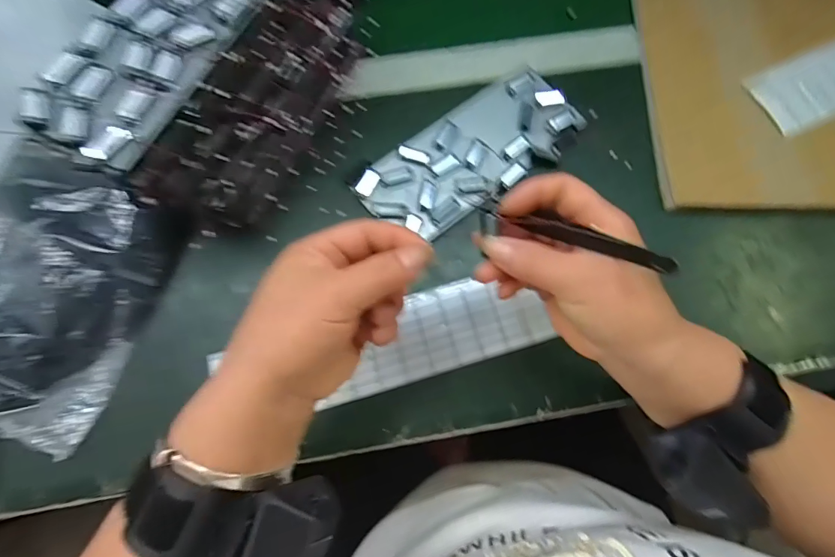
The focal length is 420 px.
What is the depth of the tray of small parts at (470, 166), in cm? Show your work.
Edge pixels: (373, 216), (561, 92)
Physical size across the line of sight ≈ 18.9 cm
Size in the image = √((561 - 373)² + (216 - 92)²) = 225 px
Depth = focal length · physical size / size in the image = 420 · 18.9 / 225 = 35.3 cm
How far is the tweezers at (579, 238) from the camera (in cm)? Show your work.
Edge pixels: (481, 214), (678, 267)
Physical size across the line of sight ≈ 11.2 cm
Size in the image = √((678 - 481)² + (267 - 214)²) = 204 px
Depth = focal length · physical size / size in the image = 420 · 11.2 / 204 = 23.1 cm
